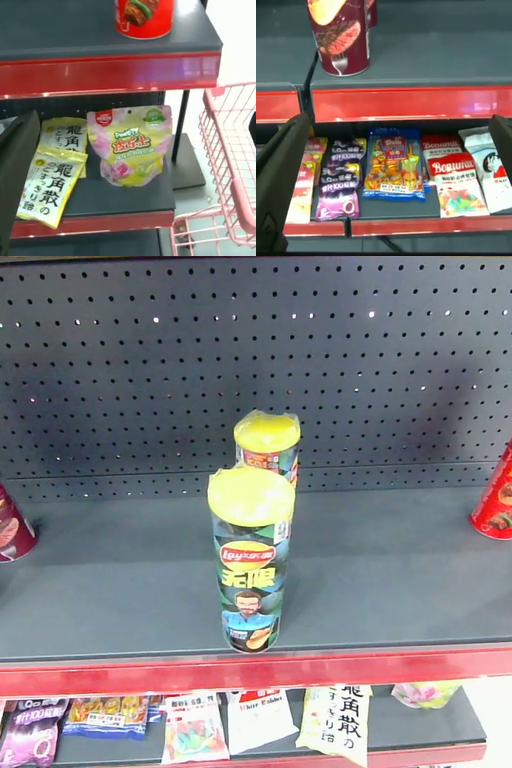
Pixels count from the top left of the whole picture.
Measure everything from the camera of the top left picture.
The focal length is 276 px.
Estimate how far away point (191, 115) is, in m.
1.564
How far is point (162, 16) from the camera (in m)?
0.280
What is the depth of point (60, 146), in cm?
69.0
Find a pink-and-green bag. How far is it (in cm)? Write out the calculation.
Location: (135, 146)
Endpoints: (93, 150), (170, 143)
Span in pixels = √((170 − 93)² + (150 − 143)²) = 77 px
Actual span ≈ 15.7 cm
Distance = focal length × actual span ÷ span in pixels = 276 × 15.7 ÷ 77 = 56.3 cm
